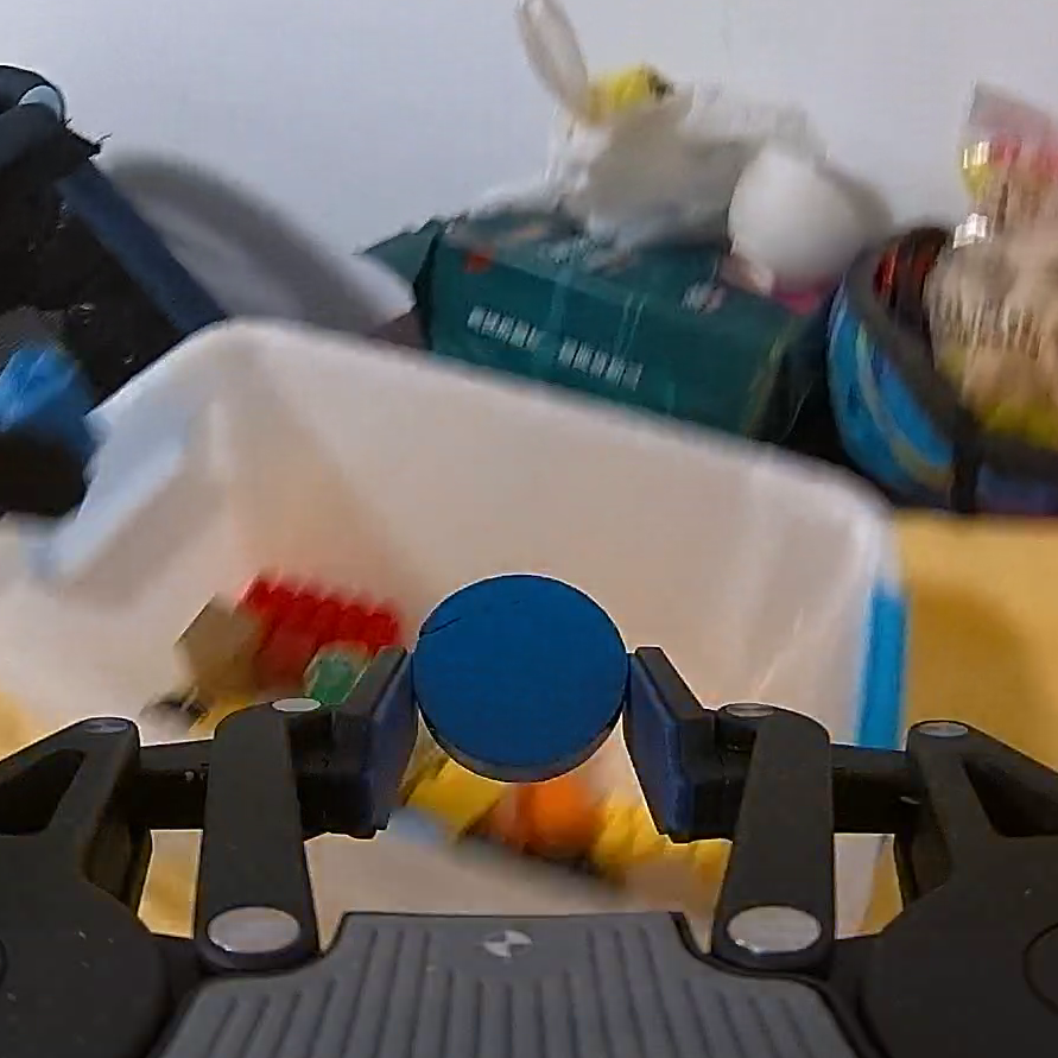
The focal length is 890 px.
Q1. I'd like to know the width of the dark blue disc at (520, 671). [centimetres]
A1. 2.8

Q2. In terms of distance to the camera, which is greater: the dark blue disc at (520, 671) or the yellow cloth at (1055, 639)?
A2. yellow cloth

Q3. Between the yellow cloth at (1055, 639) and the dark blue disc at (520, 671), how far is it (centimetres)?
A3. 32.1

